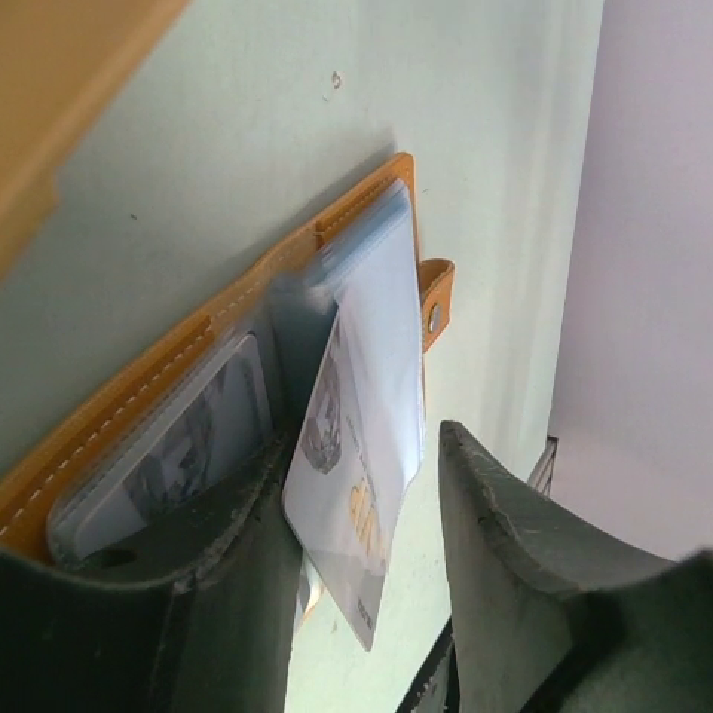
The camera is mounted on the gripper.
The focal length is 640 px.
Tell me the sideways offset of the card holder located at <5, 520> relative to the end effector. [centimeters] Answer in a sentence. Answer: Laterally, the card holder located at <5, 520> lies away from the gripper tips by 4.6 cm to the left.
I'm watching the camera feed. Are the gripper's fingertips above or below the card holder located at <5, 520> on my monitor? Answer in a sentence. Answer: In the image, the gripper's fingertips are above the card holder located at <5, 520>.
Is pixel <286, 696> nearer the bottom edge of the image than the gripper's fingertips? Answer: Yes.
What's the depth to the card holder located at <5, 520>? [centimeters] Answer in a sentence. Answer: From the viewpoint of this photo, the card holder located at <5, 520> is 8.1 cm away.
